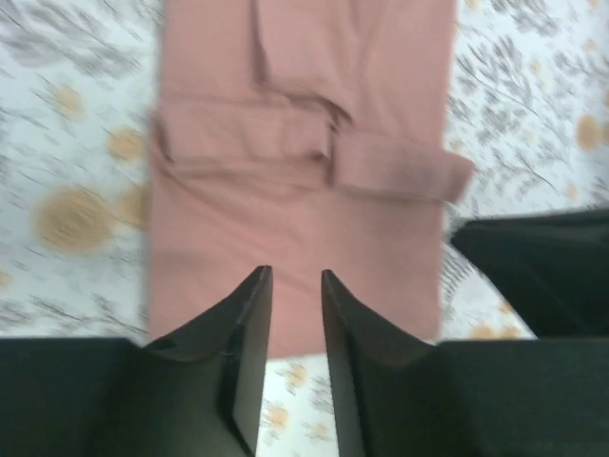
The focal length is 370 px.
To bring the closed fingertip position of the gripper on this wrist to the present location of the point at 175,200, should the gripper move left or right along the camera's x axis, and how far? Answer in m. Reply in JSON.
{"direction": "left", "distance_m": 0.074}

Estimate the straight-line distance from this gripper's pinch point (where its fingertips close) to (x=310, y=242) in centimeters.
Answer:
12.6

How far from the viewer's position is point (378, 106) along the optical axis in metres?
0.293

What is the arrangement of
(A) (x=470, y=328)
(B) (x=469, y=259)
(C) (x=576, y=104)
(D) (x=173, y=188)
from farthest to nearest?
(C) (x=576, y=104) > (A) (x=470, y=328) > (D) (x=173, y=188) > (B) (x=469, y=259)

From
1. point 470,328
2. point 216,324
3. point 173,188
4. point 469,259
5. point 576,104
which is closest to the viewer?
point 216,324

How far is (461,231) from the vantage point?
8.10 inches

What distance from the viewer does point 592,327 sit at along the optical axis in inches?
6.49

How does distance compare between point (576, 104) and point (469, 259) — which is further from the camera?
point (576, 104)

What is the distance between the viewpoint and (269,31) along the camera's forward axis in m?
0.252

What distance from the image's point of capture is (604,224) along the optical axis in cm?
16.4

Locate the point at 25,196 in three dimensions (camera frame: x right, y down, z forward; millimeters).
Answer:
(-152, -20, 206)

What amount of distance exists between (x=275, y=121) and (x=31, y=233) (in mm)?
160

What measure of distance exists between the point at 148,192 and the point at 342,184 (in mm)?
124

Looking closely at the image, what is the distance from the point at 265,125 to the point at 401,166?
4.19 inches

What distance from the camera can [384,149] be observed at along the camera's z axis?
10.62 inches

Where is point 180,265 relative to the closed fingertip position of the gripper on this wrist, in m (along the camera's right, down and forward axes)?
(-0.072, 0.003, 0.084)

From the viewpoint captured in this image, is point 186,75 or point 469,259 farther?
point 186,75

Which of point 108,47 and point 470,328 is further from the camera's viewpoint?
point 470,328

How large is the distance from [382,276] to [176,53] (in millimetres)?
220

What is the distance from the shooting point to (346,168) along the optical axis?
0.251 meters

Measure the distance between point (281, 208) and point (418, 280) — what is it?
0.145m

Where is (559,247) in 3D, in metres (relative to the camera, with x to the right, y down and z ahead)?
(0.119, 0.007, 0.168)

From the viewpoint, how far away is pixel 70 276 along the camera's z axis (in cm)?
21.8

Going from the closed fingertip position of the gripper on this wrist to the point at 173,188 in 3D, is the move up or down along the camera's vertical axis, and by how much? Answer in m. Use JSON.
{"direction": "up", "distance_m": 0.045}

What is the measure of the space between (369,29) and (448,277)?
221 millimetres

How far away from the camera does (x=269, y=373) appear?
276 millimetres

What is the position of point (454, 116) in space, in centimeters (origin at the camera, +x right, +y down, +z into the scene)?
(13.8, -10.1, 32.5)
